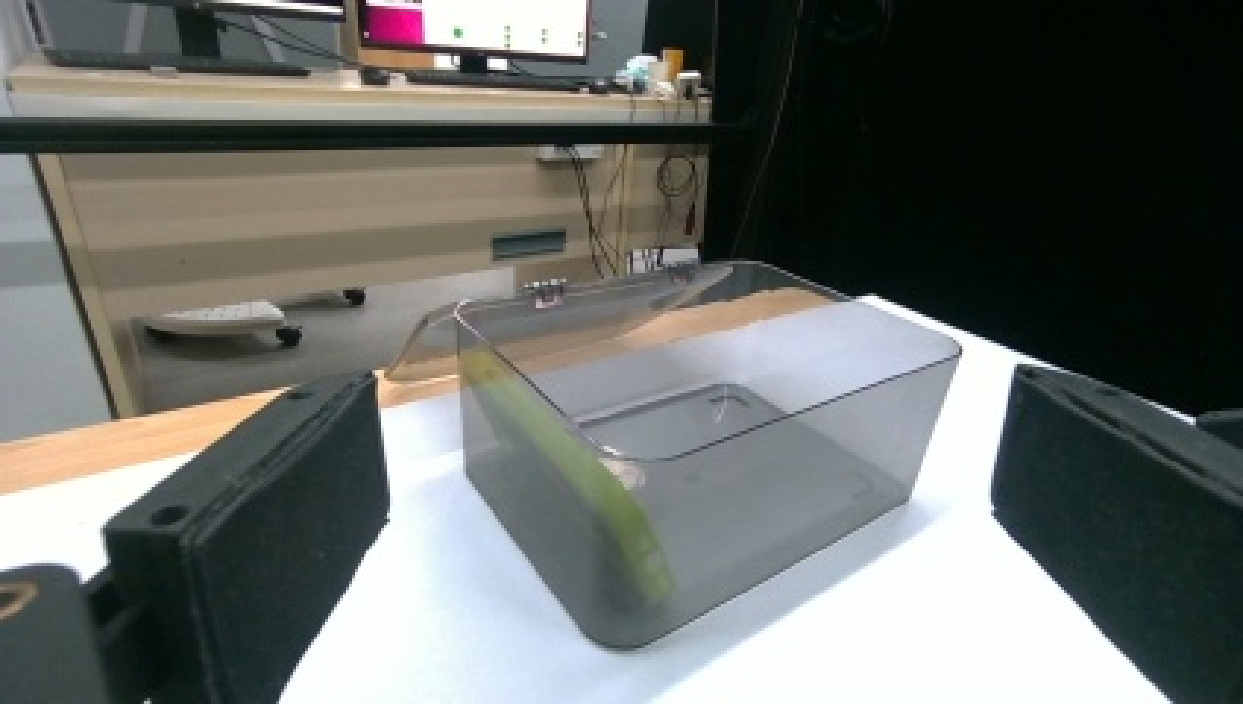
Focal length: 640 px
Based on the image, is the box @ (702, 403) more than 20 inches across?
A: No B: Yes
A
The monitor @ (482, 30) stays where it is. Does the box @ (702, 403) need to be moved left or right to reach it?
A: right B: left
B
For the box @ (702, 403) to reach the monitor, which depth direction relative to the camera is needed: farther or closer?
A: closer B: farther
B
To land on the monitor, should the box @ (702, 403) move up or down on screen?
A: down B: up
B
